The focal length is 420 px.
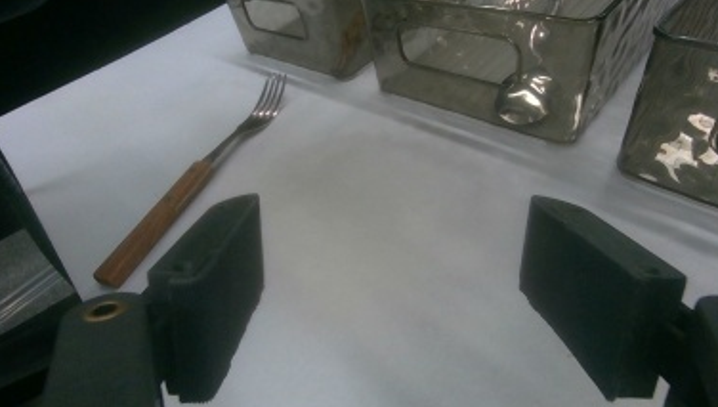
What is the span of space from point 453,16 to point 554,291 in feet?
0.611

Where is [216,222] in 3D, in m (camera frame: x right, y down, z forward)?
(-0.029, 0.004, 0.084)

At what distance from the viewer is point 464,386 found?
165mm

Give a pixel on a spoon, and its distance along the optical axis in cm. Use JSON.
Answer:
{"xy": [526, 98], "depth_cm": 23.4}

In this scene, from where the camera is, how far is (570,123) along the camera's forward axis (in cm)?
22.9

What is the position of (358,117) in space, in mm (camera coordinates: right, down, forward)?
(-1, -63, 303)

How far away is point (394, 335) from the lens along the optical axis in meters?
0.185

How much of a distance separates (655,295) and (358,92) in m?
0.282

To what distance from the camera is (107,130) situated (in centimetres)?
36.5

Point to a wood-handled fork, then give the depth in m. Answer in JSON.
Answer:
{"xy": [188, 182], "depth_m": 0.271}

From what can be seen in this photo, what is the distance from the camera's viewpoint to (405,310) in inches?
7.57

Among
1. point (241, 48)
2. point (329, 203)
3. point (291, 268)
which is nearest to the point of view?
point (291, 268)

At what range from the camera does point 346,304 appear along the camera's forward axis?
0.200 m

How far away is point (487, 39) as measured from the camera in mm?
229

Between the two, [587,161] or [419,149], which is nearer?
[587,161]

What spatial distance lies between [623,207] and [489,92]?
96 mm

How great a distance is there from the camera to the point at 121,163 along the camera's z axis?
32.6cm

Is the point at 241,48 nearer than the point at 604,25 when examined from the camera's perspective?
No

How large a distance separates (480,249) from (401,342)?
0.061m
